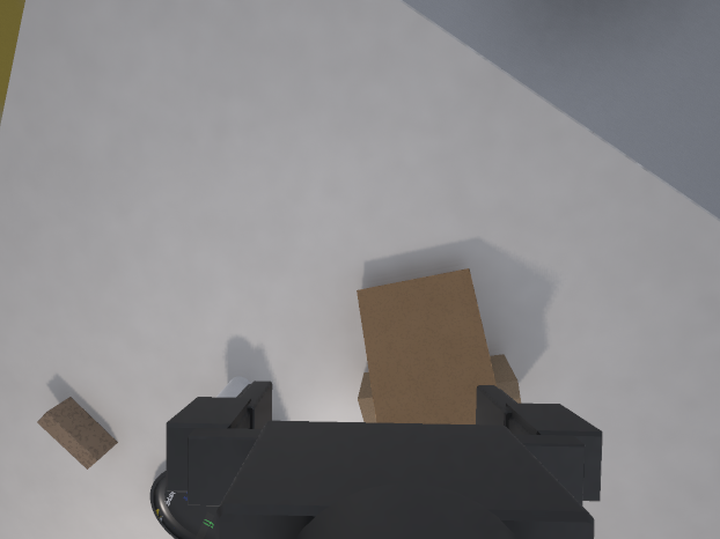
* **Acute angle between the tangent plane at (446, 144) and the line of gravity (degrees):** 90°
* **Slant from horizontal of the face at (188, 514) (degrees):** 0°
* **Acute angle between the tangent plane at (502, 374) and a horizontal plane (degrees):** 90°
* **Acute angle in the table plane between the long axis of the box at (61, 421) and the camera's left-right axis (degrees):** 49°
